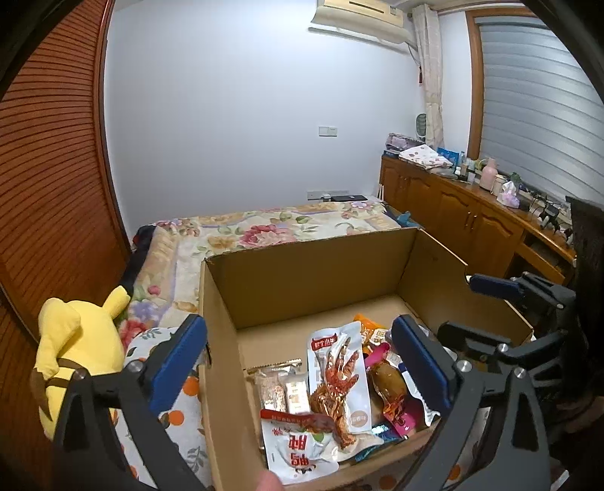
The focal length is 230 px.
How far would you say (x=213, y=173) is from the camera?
176.1 cm

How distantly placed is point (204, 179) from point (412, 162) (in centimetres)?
170.6

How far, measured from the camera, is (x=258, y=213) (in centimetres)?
130.8

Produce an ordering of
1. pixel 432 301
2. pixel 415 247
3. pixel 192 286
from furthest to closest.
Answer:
pixel 192 286, pixel 415 247, pixel 432 301

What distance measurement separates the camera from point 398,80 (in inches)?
65.23

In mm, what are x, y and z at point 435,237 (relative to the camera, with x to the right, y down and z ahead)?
(1046, -108, 1586)

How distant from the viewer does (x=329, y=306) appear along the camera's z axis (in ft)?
1.118

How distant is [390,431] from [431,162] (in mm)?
1845

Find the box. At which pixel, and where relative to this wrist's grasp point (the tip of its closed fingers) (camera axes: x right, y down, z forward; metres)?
[313, 280], offset (0.018, 0.004, 0.175)

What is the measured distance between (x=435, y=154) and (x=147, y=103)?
93.59 inches

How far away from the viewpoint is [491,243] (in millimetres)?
1058

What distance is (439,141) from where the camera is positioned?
1.628 meters

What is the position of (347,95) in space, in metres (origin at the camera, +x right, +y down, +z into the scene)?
(0.415, -1.361, 1.680)

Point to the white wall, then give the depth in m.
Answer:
[242,125], 1.619 m

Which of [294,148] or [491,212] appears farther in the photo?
[294,148]

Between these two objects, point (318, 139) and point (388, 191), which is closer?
point (318, 139)

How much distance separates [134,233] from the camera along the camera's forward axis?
1788 mm

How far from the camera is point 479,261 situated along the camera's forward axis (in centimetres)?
116.6

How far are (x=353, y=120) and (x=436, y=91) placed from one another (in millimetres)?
854
